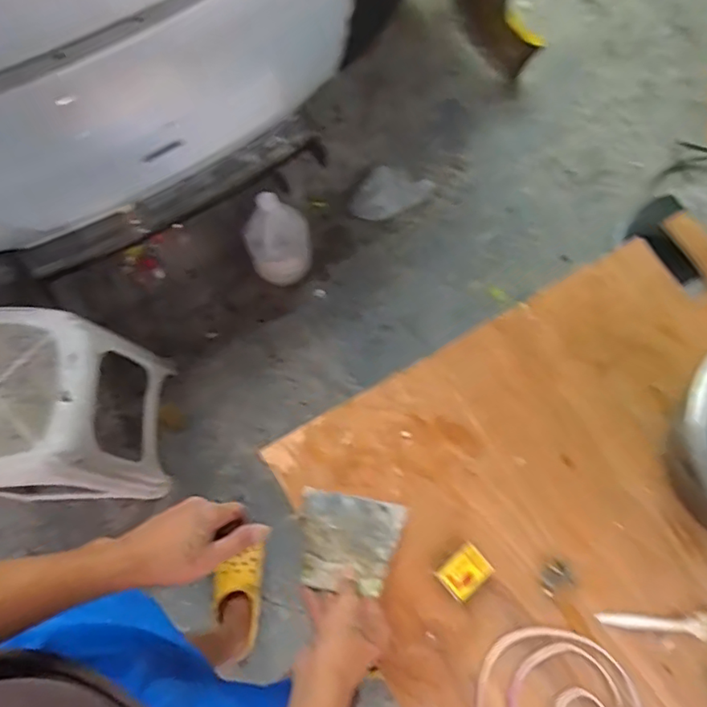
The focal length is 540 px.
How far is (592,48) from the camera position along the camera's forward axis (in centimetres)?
173.1

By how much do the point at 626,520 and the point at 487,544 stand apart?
0.15 meters

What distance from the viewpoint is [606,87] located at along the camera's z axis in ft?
5.53

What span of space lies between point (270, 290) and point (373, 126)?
626 millimetres

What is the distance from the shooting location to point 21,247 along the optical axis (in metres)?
1.13

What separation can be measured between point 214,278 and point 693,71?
62.51 inches

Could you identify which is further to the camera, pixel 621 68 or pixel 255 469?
pixel 621 68

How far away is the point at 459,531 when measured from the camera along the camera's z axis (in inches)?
23.51

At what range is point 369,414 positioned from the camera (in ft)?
2.05

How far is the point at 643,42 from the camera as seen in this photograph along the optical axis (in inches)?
67.66

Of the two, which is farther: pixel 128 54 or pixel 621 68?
pixel 621 68

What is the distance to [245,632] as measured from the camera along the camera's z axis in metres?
1.13

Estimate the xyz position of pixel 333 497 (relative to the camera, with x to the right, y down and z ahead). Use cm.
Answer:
(-2.2, 15.9, 59.6)

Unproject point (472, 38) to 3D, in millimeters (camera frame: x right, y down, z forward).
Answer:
(367, -971, 1664)

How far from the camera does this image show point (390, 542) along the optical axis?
58.0 centimetres

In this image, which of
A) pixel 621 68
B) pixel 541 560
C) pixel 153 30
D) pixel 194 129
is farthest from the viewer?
pixel 621 68

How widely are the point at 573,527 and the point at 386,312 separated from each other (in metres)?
0.98

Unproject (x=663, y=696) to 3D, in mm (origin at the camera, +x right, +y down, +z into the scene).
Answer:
(317, 352, 554)

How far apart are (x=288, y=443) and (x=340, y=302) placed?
924 millimetres

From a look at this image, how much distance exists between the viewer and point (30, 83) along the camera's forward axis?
32.44 inches

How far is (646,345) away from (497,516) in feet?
0.90

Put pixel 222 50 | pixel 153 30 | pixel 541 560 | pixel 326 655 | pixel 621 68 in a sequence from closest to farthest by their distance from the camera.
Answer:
1. pixel 326 655
2. pixel 541 560
3. pixel 153 30
4. pixel 222 50
5. pixel 621 68

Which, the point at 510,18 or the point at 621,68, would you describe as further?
the point at 621,68
